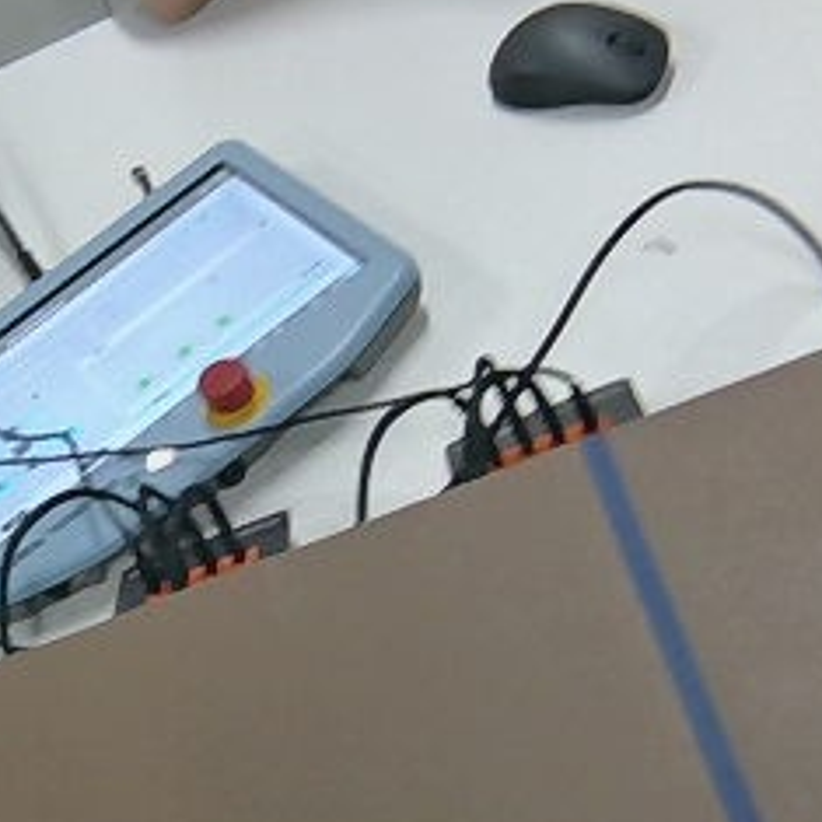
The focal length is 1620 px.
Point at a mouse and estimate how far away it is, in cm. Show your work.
Position in the image: (571, 54)
Edges: (494, 55), (666, 55)
Apparent span = 666 - 494 = 172 px
True span: about 9.6 cm
Distance = focal length * true span / apparent span = 1620 * 9.6 / 172 = 90.4 cm
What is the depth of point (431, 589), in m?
0.61
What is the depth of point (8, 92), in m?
1.21
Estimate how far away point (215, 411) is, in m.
0.82
